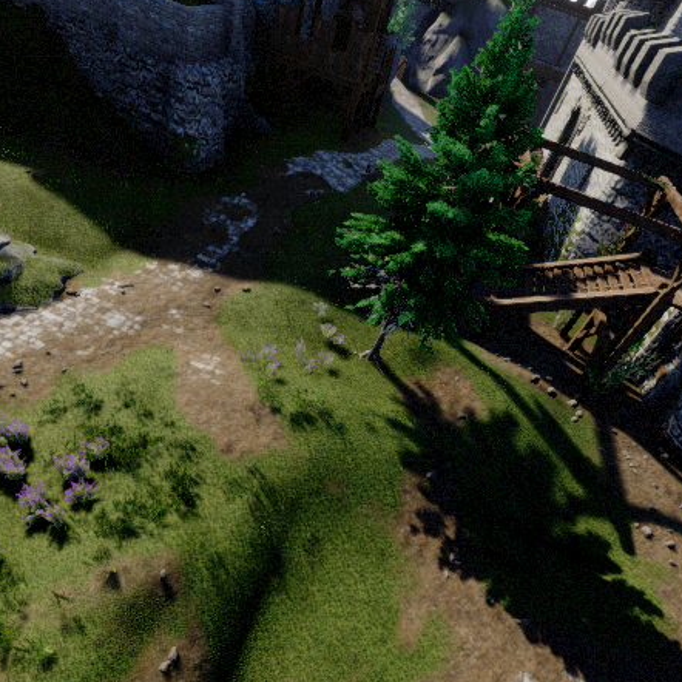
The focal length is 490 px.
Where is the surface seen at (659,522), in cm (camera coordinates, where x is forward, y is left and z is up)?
(1562, -1018, -586)

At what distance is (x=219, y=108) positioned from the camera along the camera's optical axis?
23.6 m

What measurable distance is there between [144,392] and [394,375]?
857cm

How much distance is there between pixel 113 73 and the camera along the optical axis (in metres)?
23.3

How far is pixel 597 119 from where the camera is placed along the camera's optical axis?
110ft

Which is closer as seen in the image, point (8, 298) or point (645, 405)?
point (8, 298)

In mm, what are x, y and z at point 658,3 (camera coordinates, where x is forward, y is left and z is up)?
(50331, -30296, 32037)

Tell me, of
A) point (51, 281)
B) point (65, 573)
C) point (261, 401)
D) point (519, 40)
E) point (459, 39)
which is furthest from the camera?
point (459, 39)

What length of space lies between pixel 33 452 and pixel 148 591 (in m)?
5.30

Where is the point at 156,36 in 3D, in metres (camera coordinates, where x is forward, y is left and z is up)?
(22.13, 7.99, 13.01)

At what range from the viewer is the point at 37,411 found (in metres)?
13.7

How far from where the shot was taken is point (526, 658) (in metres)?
11.7

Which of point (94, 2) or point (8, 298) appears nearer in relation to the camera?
point (8, 298)

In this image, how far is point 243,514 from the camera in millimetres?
12017

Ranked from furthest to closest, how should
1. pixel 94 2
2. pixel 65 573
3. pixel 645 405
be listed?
pixel 94 2 → pixel 645 405 → pixel 65 573

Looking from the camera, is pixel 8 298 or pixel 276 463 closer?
pixel 276 463

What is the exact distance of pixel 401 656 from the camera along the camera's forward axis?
11208 millimetres

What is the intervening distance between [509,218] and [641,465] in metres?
10.8

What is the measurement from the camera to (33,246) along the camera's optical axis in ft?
63.5

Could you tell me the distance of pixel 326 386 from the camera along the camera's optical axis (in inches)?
649

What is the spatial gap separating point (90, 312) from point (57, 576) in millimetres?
10072

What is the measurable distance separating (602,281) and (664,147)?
8172 mm

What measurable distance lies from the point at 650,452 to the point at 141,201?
22946mm
